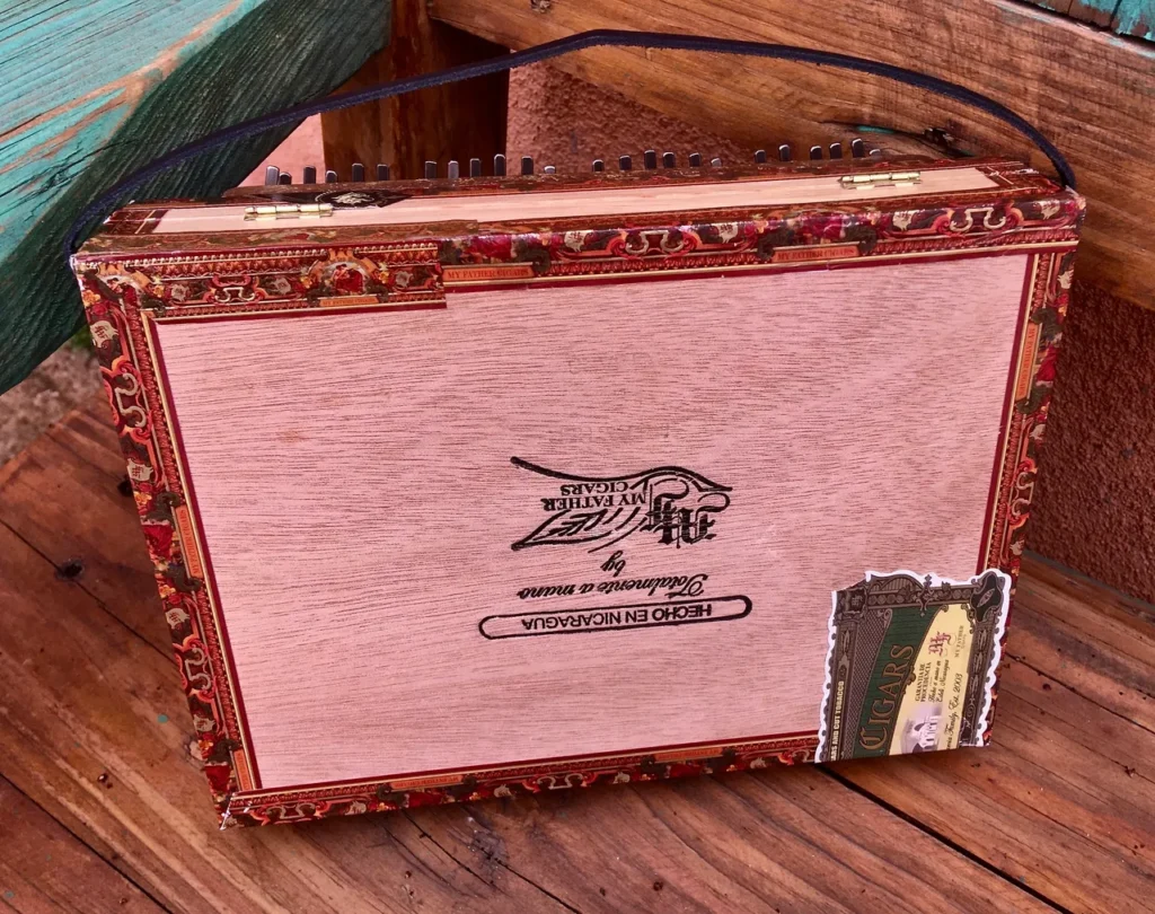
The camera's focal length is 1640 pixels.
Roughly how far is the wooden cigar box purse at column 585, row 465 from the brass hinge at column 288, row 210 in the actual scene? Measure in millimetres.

107 millimeters

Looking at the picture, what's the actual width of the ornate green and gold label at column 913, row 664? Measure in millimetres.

62 millimeters

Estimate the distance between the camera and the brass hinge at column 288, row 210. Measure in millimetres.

443 millimeters

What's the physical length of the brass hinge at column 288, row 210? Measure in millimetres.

24 millimeters

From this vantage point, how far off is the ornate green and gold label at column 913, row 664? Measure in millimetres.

501 millimeters

